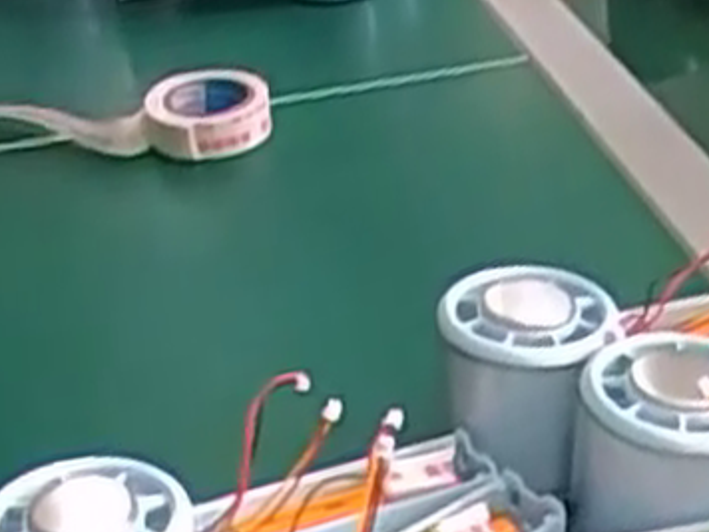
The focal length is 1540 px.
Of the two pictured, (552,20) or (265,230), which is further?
(552,20)

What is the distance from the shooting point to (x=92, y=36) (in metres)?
0.902

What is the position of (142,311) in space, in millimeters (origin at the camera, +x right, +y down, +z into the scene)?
(-96, 21, 707)

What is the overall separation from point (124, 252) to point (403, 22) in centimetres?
28.7

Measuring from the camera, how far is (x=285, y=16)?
0.879 m

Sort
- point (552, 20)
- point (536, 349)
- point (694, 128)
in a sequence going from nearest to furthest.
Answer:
1. point (536, 349)
2. point (552, 20)
3. point (694, 128)

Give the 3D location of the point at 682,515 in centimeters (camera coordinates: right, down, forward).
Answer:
(9.3, 7.0, 43.6)

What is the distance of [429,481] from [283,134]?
0.302 meters

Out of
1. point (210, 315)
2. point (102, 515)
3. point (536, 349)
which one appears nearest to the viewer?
point (102, 515)

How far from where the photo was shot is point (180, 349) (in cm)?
70.2

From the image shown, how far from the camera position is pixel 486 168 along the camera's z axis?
722 mm

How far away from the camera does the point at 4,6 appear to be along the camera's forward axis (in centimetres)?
93.1

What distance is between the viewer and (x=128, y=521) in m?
0.424

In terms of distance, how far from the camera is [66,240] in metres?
0.724

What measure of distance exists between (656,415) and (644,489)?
0.85 inches

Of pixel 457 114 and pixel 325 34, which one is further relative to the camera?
pixel 325 34

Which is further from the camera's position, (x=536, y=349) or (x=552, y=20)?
(x=552, y=20)

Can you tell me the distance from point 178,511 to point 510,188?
333mm

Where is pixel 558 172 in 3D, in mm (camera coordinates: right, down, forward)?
(97, -44, 730)

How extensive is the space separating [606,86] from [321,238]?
0.232m

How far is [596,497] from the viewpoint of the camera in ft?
1.478

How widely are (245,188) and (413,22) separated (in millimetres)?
255

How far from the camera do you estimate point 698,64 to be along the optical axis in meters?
0.876
